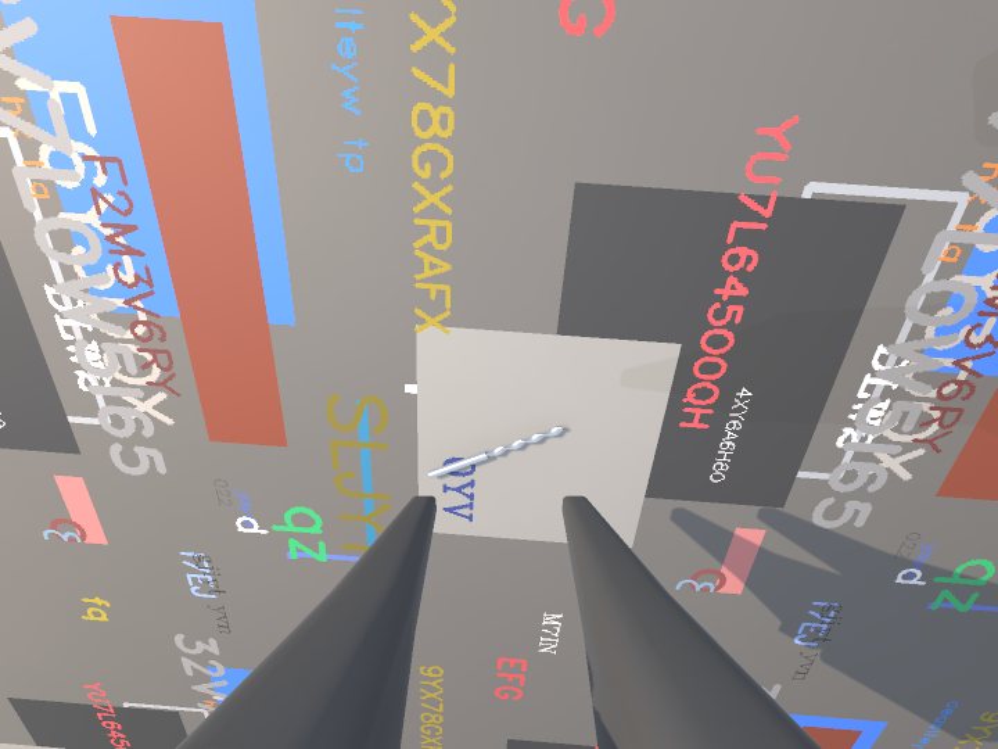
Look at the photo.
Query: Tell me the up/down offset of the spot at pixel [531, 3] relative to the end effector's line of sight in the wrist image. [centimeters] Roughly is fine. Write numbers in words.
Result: Up by twelve centimetres
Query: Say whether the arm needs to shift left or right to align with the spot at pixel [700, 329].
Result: Right
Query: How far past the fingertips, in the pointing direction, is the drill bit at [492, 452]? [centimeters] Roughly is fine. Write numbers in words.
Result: Six centimetres
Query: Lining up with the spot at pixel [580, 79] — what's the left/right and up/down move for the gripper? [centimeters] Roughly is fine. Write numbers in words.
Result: Right by two centimetres; up by ten centimetres
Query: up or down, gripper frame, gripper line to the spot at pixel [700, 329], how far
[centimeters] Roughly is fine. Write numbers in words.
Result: Up by two centimetres
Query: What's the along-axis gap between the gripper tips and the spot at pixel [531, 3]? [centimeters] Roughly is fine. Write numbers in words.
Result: Seven centimetres
